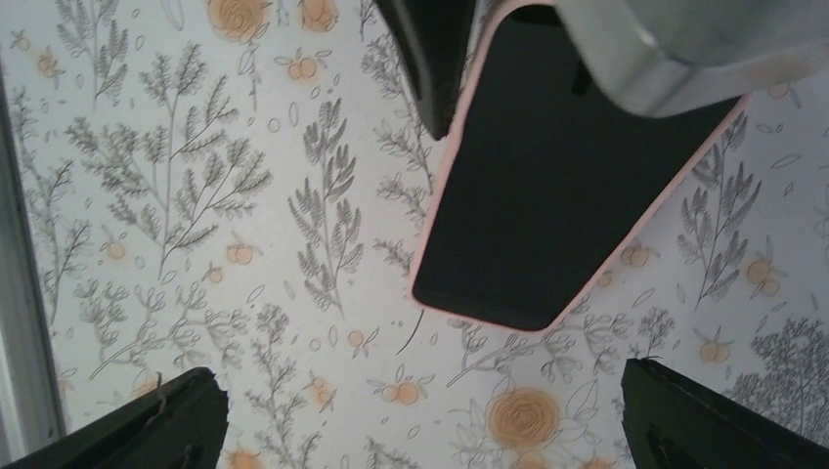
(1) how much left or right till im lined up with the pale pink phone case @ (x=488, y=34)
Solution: 0.6 inches right
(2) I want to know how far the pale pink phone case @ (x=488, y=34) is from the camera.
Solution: 4.5 inches
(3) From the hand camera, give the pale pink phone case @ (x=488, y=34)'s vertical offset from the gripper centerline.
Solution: 2.9 inches up
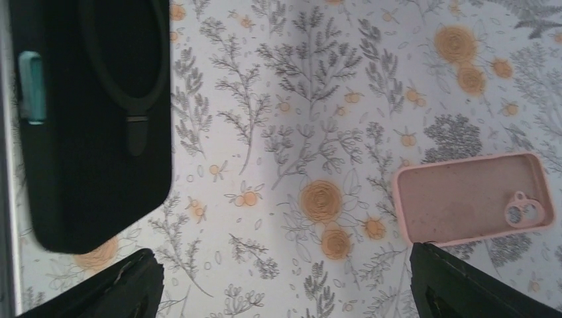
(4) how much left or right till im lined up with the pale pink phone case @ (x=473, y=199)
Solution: 7.0 inches right
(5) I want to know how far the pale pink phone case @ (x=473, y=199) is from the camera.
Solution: 10.7 inches
